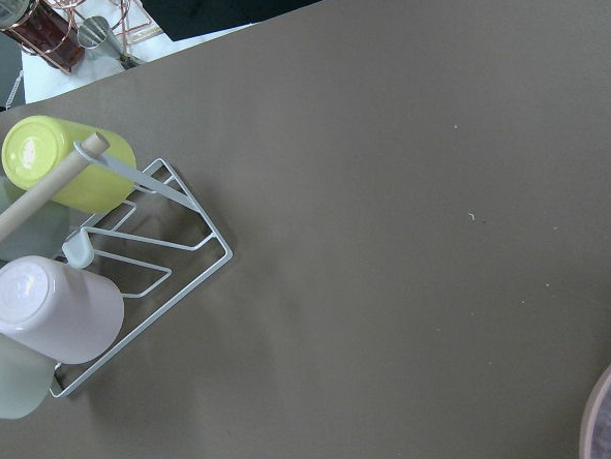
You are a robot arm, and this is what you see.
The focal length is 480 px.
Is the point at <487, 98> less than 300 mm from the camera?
no
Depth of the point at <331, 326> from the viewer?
Its depth is about 442 mm.
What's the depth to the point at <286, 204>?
Maybe 473 mm.
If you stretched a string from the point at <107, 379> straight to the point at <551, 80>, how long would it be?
Roughly 513 mm in a straight line.
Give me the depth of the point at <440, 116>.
I'd estimate 454 mm.
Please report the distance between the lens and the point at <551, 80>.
Its depth is about 436 mm.
